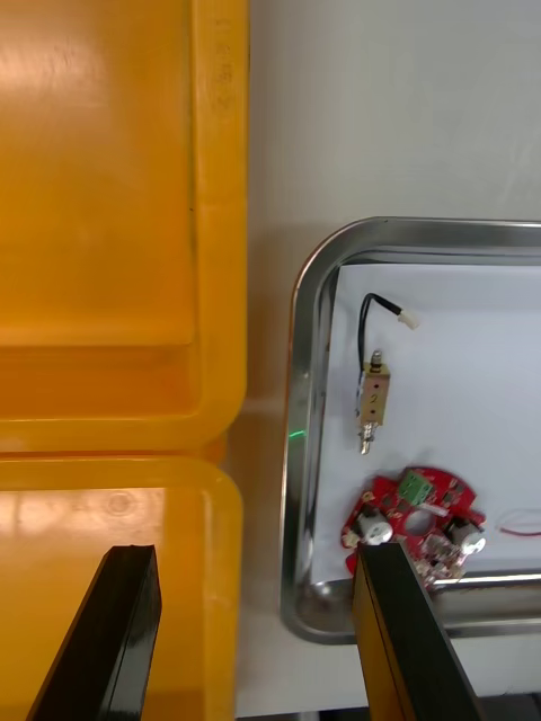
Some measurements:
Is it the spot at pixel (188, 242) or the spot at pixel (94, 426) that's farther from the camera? the spot at pixel (188, 242)
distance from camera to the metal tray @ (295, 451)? ~22.1 cm
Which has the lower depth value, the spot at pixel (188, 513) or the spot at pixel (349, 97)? the spot at pixel (349, 97)
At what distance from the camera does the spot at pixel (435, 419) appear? ~25.5 cm
